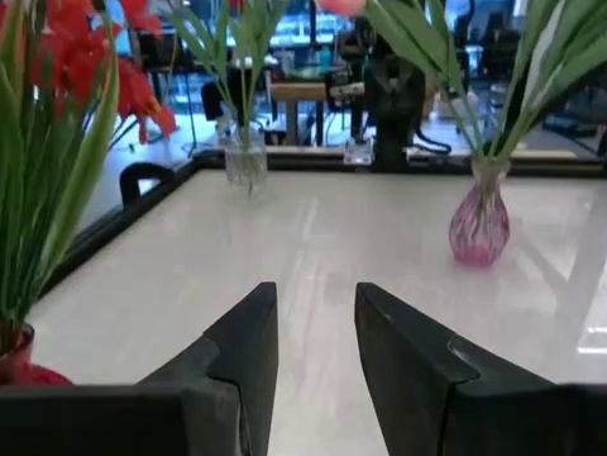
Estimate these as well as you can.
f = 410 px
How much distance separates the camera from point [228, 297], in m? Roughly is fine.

Around 0.40m.

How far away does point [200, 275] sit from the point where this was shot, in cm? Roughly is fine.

Roughly 44cm from the viewpoint.

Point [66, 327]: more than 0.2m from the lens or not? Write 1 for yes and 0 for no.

1

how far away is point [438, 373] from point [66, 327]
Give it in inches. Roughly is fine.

15in or so.

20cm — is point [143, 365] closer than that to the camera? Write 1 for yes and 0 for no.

0

